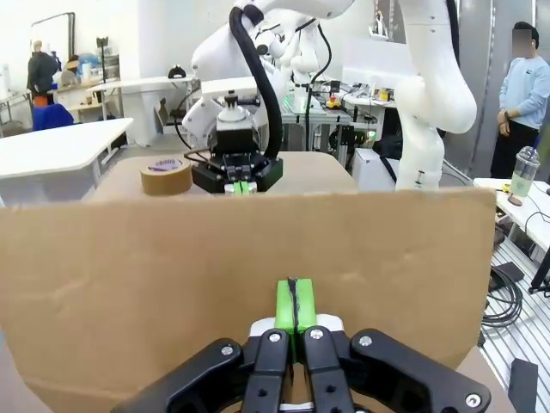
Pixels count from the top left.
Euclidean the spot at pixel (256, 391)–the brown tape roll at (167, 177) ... 538 mm
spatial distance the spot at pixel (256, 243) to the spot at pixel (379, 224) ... 60 mm
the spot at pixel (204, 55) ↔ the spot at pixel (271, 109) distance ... 148 mm
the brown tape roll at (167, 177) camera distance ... 558 mm
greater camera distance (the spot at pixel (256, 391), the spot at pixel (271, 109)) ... the spot at pixel (271, 109)
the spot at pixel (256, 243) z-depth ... 142 mm
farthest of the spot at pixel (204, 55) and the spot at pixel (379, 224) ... the spot at pixel (204, 55)
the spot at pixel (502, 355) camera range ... 436 mm
